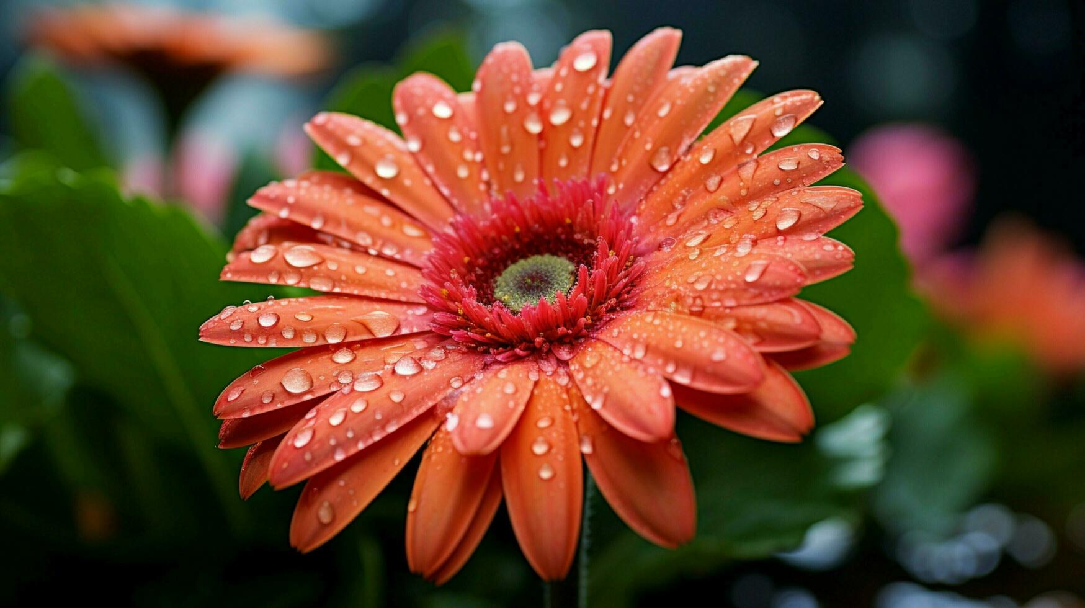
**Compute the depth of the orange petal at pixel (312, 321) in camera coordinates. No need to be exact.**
Roughly 7 inches.

